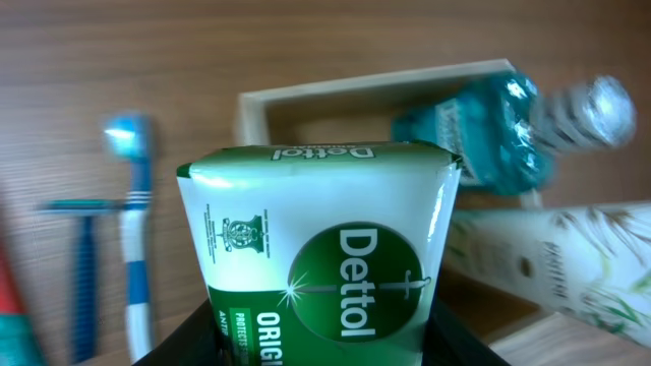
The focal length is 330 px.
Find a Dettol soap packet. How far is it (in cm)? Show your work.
Pixel: (319, 219)
Endpoints: (197, 254), (441, 254)
Apparent span = 441 − 197 = 244 px
Real span ≈ 4.9 cm
Distance = focal length × real span / apparent span = 330 × 4.9 / 244 = 6.6 cm
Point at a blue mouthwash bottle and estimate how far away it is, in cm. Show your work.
Pixel: (507, 127)
Endpoints: (490, 76), (543, 184)
Apparent span = √((543 − 490)² + (184 − 76)²) = 120 px
Real span ≈ 7.2 cm
Distance = focal length × real span / apparent span = 330 × 7.2 / 120 = 19.8 cm
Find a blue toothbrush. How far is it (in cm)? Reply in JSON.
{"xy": [127, 131], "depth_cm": 23.9}
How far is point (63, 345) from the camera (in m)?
0.230
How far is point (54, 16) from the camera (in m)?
0.236
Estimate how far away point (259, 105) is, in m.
0.178
